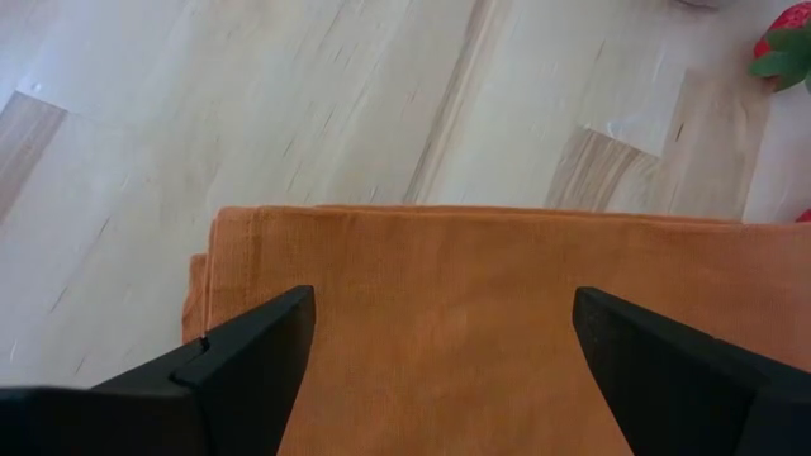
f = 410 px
In the left-right direction, the brown-orange cloth located at x=482, y=291 is displaced from the claw by 0.018 meters right.
From where the picture was taken, the brown-orange cloth located at x=482, y=291 is about 0.161 meters away.
